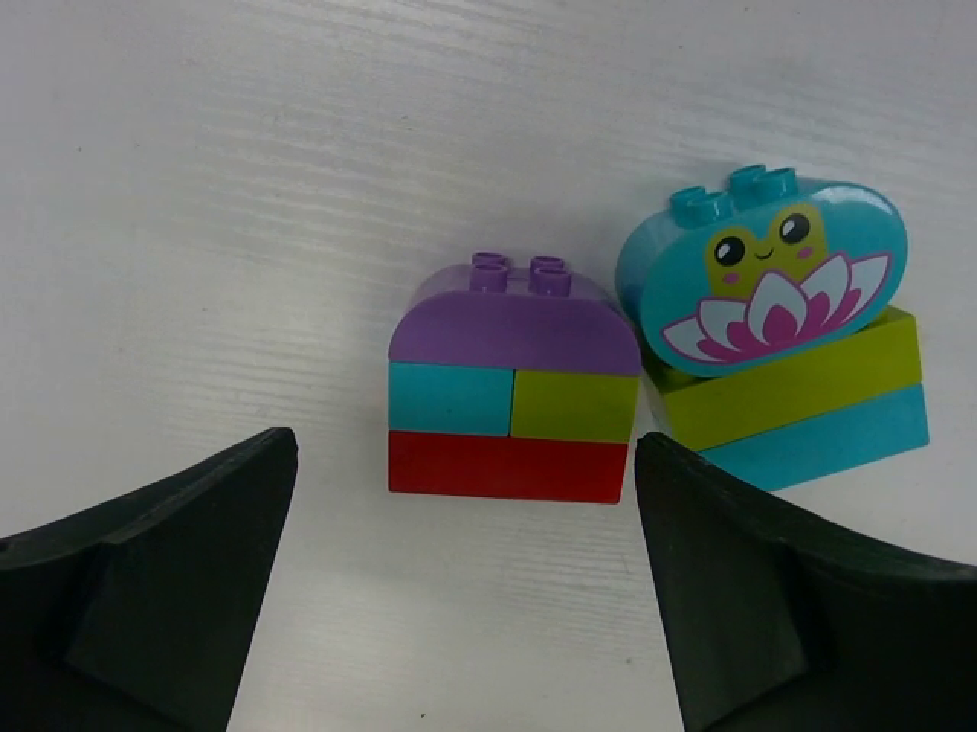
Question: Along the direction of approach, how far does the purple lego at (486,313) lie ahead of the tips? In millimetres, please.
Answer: Approximately 20mm.

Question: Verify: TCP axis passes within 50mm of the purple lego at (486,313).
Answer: yes

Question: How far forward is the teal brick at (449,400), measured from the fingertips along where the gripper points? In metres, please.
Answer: 0.009m ahead.

